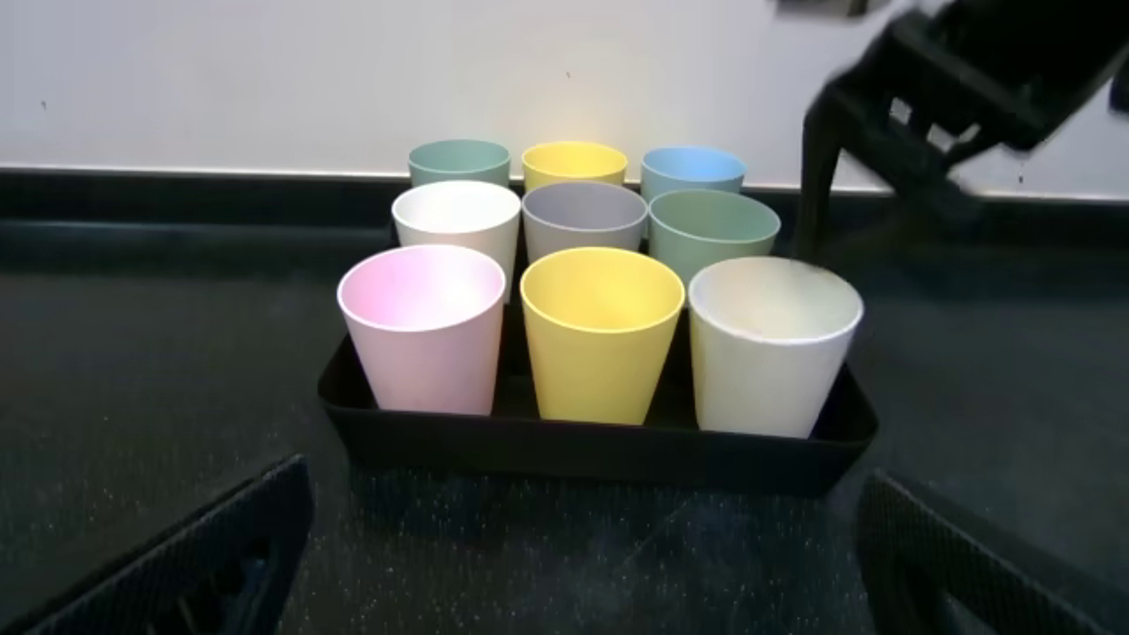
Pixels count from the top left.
How wide do my fingers need to spread to hold the yellow cup near (x=602, y=293)?
A: 1.1 in
B: 2.5 in
C: 1.6 in
=> B
What's the distance from my viewpoint to the green cup near (x=695, y=210)?
A: 14.7 in
B: 29.1 in
=> A
How broad is the white cup near (x=773, y=307)?
A: 9.7 in
B: 2.5 in
C: 4.0 in
D: 6.2 in
=> B
Guess how far the white cup near (x=773, y=307) is from the lens.
A: 10.8 in
B: 19.9 in
C: 36.5 in
=> A
Before the grasp: does the pink cup near (x=420, y=291) fit within a 2 in grip aperture?
A: No
B: Yes
=> A
